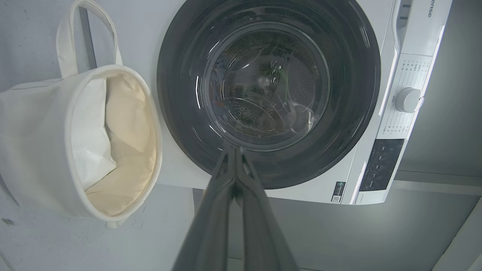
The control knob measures 6.6 cm across.
